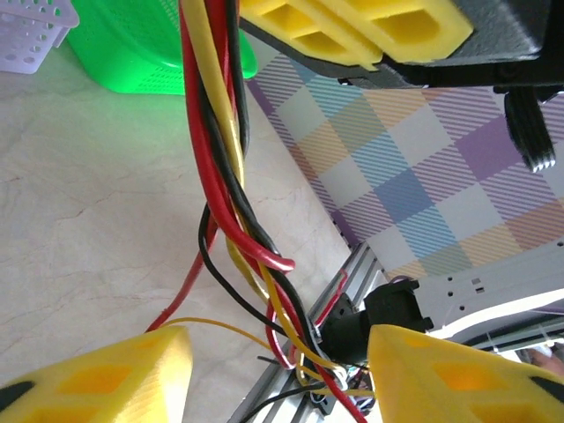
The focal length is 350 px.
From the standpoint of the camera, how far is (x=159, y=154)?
0.42m

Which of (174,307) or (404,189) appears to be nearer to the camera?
(174,307)

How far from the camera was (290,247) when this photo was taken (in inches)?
21.06

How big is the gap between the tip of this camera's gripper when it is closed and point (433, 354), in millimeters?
38

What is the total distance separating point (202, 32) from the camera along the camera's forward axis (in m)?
0.07

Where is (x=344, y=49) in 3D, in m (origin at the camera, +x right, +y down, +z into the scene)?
(0.015, -0.037, 0.077)

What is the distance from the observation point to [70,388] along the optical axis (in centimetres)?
6.4

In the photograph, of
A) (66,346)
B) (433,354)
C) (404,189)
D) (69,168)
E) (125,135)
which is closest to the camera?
(433,354)

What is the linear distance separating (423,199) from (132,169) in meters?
0.55

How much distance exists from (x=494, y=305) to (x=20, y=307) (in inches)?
16.73

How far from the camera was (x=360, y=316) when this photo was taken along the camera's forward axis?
454 mm

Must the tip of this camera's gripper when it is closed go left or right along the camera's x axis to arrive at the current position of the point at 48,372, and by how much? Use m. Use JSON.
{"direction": "left", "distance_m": 0.046}

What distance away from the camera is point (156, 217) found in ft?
1.22

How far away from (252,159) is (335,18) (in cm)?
51.5

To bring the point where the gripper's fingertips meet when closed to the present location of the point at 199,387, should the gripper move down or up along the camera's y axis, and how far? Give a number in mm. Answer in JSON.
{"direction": "down", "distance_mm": 125}

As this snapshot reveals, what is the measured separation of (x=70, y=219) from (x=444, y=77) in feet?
1.02

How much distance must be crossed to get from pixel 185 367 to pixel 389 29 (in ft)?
0.29

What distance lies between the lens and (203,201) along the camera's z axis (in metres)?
0.44

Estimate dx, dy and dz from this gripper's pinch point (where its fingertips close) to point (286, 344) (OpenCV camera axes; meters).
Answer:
(0.011, 0.126, 0.331)

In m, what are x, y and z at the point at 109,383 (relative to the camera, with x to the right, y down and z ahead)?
(-0.035, 0.036, 0.072)

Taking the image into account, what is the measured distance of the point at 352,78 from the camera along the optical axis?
0.09 metres

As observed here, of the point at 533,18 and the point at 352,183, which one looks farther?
the point at 352,183

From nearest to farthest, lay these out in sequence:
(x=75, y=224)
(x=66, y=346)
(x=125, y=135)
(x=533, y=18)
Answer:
(x=533, y=18) < (x=66, y=346) < (x=75, y=224) < (x=125, y=135)

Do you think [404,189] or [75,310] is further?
[404,189]

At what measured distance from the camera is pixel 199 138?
80mm

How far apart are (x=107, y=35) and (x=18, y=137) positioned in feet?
0.42

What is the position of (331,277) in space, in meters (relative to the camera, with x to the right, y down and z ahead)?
(0.092, 0.109, 0.585)
